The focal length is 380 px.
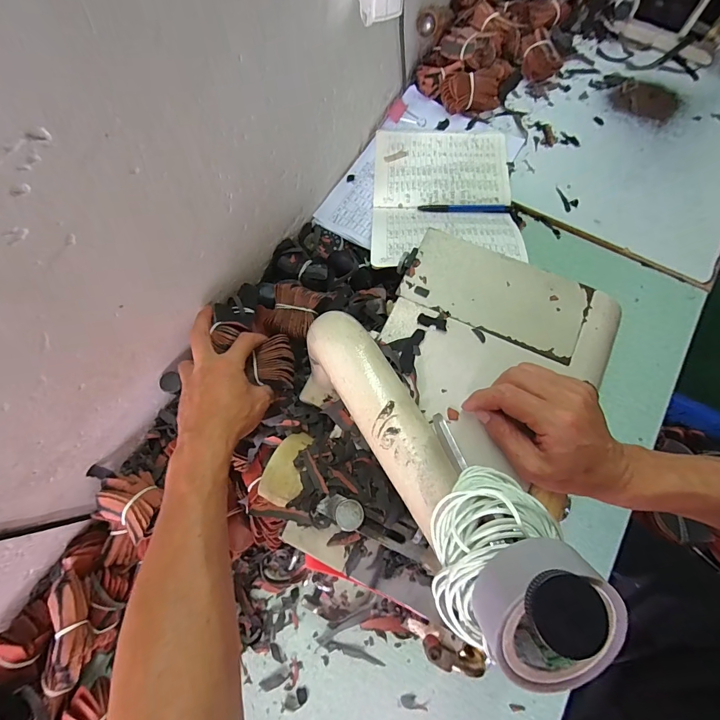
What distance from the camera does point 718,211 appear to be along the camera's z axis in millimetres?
555

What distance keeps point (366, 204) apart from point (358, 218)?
0.093ft

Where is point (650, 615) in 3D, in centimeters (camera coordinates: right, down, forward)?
(32.6, 28.8, 42.9)

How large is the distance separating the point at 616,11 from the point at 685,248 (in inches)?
16.69

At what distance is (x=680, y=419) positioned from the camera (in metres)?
0.985

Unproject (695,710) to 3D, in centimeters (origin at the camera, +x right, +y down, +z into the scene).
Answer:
(32.0, 33.4, 36.4)

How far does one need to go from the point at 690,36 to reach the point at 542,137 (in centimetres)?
29.8

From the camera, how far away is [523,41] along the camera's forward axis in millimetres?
626

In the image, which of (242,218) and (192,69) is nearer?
(192,69)

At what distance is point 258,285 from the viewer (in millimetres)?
527

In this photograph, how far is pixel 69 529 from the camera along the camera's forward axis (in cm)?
42.2

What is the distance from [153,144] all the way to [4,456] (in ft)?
0.885

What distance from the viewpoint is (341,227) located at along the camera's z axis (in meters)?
0.568

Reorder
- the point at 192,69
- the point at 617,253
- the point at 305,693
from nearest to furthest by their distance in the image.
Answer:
the point at 192,69 < the point at 305,693 < the point at 617,253

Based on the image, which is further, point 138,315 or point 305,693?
point 305,693

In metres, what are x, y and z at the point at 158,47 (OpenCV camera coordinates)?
(-0.132, -0.204, 0.250)

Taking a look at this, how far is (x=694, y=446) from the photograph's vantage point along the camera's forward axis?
98.1cm

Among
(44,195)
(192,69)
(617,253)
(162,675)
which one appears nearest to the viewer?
(162,675)

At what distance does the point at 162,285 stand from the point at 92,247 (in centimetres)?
8.8

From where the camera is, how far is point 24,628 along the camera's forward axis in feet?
1.281

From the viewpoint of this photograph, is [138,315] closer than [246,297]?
Yes

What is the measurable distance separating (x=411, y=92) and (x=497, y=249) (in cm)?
32.9

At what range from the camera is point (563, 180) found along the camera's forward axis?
0.587 metres
